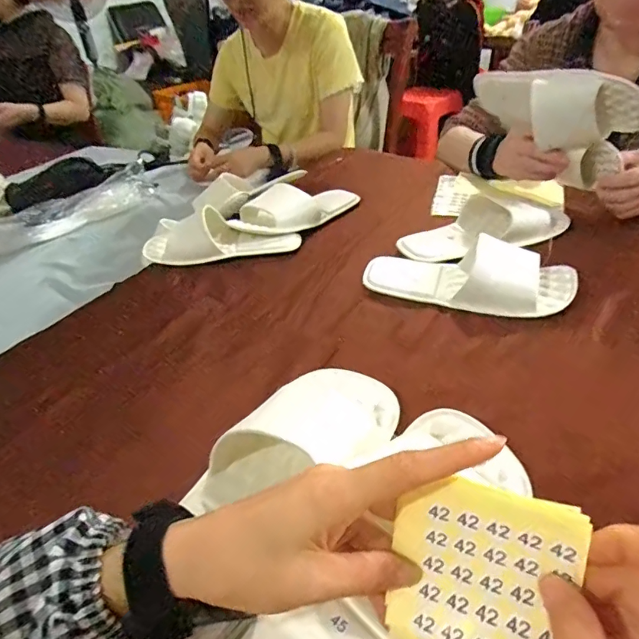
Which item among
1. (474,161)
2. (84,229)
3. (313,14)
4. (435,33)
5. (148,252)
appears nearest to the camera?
(148,252)

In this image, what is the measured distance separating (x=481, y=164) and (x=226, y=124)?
2.794 ft

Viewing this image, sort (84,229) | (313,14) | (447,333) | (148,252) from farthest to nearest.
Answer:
(313,14)
(84,229)
(148,252)
(447,333)

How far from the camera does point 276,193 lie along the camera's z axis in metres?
0.735

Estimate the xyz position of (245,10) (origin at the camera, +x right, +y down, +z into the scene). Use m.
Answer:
(-0.158, -0.659, 1.007)

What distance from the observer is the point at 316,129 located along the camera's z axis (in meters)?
1.256

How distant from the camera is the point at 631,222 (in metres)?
0.661

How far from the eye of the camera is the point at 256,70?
1227 mm

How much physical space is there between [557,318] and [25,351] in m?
0.603

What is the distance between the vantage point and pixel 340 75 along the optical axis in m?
1.070

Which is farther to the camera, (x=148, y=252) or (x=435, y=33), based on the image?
(x=435, y=33)

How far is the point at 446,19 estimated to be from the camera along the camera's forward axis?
2.256m

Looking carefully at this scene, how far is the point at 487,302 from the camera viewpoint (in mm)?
520

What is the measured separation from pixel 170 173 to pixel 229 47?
0.356 m

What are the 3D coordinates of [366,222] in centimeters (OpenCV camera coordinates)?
(7.2, -14.9, 72.3)

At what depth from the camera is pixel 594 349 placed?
0.472 meters

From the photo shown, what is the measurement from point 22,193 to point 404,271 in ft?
3.096

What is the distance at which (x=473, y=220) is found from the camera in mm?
660

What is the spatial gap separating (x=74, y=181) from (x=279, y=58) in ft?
1.925

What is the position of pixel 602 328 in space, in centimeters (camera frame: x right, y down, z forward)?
(29.7, 0.9, 49.5)

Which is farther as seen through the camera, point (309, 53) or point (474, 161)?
point (309, 53)

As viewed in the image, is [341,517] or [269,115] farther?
[269,115]

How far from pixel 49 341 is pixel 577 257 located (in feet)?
2.166
